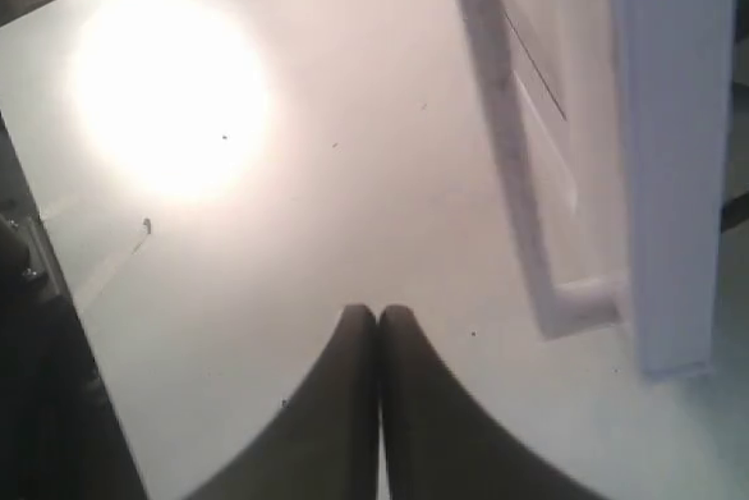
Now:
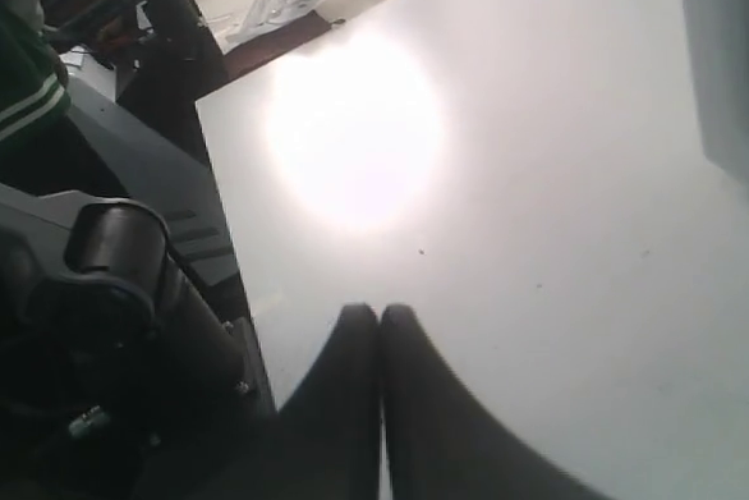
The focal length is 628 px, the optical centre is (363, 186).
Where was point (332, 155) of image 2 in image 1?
[133, 71]
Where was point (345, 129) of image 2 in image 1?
[146, 47]
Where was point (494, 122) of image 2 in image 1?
[295, 27]
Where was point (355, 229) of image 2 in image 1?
[158, 131]
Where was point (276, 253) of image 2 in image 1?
[71, 164]
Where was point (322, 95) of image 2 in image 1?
[121, 20]
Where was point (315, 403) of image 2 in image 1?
on the gripper
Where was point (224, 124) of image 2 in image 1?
[9, 57]
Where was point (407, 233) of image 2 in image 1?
[211, 127]
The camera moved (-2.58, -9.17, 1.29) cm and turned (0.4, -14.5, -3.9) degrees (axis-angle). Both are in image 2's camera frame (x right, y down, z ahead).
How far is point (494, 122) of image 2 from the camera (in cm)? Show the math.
In image 1: (295, 27)
Lens distortion: small
With the camera's turn undone = (295, 27) rotated by (-0.4, 14.5, 3.9) degrees = (466, 32)
Shift in y = 32 − 122 = -90 px
Pixels from centre = 32 − 186 = -154 px
Depth = (focal length × move down − pixels from centre × move ahead) ÷ shift = (628 × (-9.17) − (-154) × 1.29) ÷ (-90) = (-5758.76 − (-198.66)) ÷ (-90) = -5560.1 ÷ (-90) = 61.8 cm
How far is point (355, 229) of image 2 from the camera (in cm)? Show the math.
In image 1: (158, 131)
Lens distortion: small
With the camera's turn undone = (158, 131) rotated by (-0.4, 14.5, 3.9) degrees = (327, 130)
Shift in y = 130 − 229 = -99 px
Pixels from centre = 130 − 186 = -56 px
Depth = (focal length × move down − pixels from centre × move ahead) ÷ shift = (628 × (-9.17) − (-56) × 1.29) ÷ (-99) = (-5758.76 − (-72.24)) ÷ (-99) = -5686.52 ÷ (-99) = 57.4 cm
